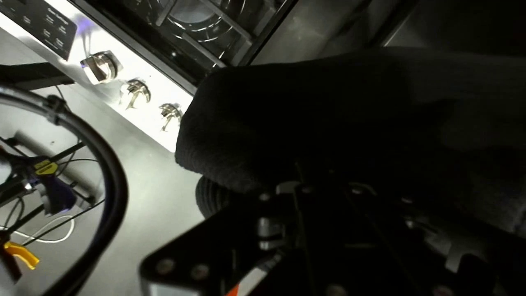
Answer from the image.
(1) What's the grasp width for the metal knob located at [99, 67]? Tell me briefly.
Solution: About 49 millimetres across.
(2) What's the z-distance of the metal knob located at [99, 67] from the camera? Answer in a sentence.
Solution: I'd say 512 millimetres.
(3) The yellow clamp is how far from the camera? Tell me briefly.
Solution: About 670 millimetres from the camera.
